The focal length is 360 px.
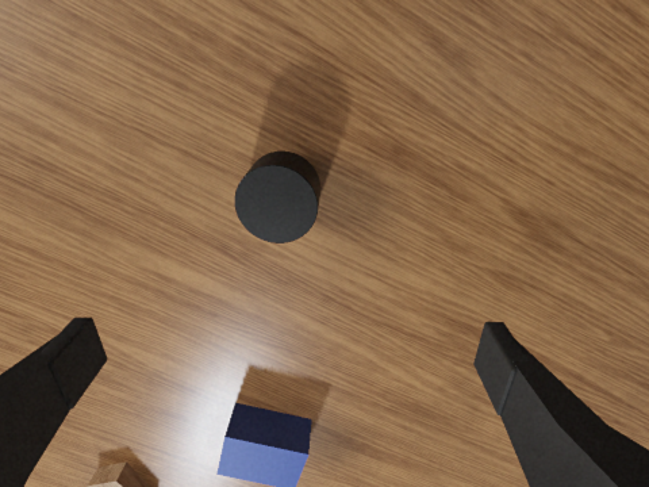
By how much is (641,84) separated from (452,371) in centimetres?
17.6

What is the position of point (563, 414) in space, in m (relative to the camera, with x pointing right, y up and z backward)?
(0.046, -0.033, -0.071)

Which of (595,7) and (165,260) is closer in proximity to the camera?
(595,7)

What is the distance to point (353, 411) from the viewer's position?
0.843ft

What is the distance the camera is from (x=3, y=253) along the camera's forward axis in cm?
20.7

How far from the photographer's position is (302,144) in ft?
0.561

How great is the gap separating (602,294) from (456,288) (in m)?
0.079

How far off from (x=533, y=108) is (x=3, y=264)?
0.293 m

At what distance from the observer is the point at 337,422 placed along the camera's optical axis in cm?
26.3

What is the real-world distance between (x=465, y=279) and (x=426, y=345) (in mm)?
51

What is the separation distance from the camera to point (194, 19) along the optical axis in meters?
0.149

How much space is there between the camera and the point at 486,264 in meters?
0.197

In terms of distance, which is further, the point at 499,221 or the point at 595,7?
the point at 499,221

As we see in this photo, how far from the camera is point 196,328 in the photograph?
227 millimetres

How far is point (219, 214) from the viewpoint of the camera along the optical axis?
190mm

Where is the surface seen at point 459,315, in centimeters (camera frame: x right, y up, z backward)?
(7.9, -4.2, -21.3)

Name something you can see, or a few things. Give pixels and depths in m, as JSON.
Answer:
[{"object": "block", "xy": [265, 447], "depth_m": 0.238}, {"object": "cylinder", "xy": [279, 198], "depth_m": 0.158}]
